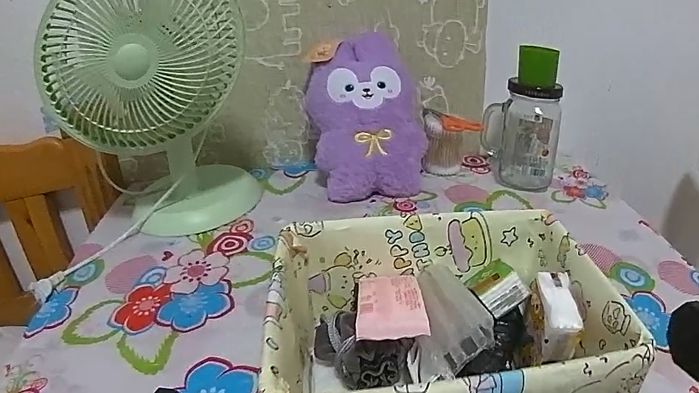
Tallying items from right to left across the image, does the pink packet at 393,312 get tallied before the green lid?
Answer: No
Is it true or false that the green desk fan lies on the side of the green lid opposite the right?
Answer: True
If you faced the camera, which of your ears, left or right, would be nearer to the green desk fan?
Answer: Right
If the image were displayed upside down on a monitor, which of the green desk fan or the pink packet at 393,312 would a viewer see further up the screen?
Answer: The pink packet
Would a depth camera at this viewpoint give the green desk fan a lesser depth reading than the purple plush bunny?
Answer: Yes
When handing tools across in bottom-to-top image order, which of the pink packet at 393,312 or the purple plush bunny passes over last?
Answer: The purple plush bunny
